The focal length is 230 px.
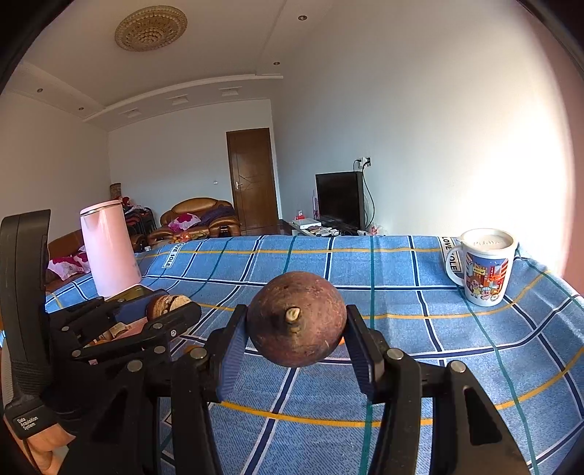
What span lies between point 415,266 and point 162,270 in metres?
0.551

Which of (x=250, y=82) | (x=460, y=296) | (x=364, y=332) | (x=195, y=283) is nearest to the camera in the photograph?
(x=364, y=332)

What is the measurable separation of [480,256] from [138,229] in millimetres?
4270

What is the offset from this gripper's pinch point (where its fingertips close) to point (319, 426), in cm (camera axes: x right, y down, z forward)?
(1.8, 10.3, 0.9)

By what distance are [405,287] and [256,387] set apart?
0.880 feet

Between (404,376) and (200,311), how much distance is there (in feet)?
0.506

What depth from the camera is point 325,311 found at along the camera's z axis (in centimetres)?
9.5

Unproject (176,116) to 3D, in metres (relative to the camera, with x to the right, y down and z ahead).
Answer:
(-2.345, -2.688, 3.405)

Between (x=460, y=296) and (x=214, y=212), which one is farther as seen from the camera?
(x=214, y=212)

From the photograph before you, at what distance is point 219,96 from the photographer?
331.5 cm

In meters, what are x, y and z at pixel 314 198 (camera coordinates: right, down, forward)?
(0.226, -0.606, 2.489)

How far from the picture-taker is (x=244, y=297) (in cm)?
36.2

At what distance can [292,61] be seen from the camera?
7.722 feet

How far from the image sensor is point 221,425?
0.143 metres

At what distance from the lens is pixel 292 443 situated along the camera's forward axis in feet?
0.415

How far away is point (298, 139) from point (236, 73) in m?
1.621

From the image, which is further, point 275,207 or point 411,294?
point 275,207

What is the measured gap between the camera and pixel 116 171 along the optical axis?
10.697ft

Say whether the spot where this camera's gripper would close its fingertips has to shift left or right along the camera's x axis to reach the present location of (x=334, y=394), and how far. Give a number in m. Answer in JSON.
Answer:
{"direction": "right", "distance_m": 0.034}

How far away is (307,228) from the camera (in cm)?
220.7

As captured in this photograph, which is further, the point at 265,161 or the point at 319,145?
the point at 265,161

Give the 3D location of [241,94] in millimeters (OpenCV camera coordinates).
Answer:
(-1028, -2997, 3434)

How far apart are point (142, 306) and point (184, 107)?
476.3 cm

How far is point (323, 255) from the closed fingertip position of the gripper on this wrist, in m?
0.288

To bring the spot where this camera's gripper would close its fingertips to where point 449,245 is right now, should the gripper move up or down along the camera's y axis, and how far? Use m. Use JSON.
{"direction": "up", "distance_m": 0.049}

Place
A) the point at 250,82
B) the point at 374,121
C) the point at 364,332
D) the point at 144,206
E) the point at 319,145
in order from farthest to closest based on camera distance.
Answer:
the point at 144,206
the point at 250,82
the point at 319,145
the point at 374,121
the point at 364,332

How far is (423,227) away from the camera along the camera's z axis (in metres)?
1.207
